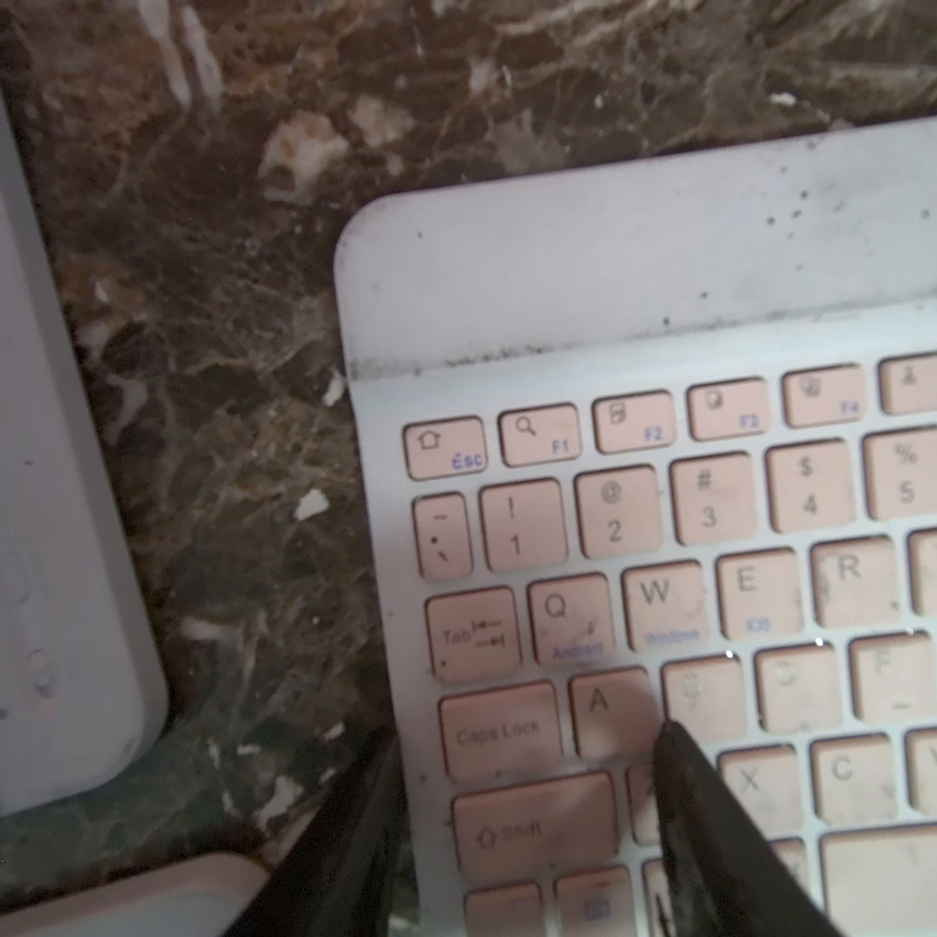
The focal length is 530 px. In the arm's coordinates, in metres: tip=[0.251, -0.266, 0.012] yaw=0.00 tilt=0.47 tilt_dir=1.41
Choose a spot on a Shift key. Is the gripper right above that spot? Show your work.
Shift key: pixel (541, 828)
Going straight down, the gripper lands at: (528, 753)
Error right in the picture ≈ 0.002 m
Error up in the picture ≈ -0.010 m
Picture right, in the arm's axes = (cos(yaw), sin(yaw)) = (cos(0.00), sin(0.00)) = (1.000, 0.000)
Picture up, in the arm's axes = (-sin(yaw), cos(yaw)) = (0.000, 1.000)
Move = error right * picture right + error up * picture up = 0.002 * (1.000, 0.000) + (-0.010) * (0.000, 1.000) = (0.002, -0.010) m
Target = tip + move = (0.251, -0.266) + (0.002, -0.010) = (0.253, -0.276) m
Distance to move = sqrt(0.002^2 + (-0.010)^2) = 0.010 m
Lined up (within 0.02 m)? 0.010 < 0.02, so yes
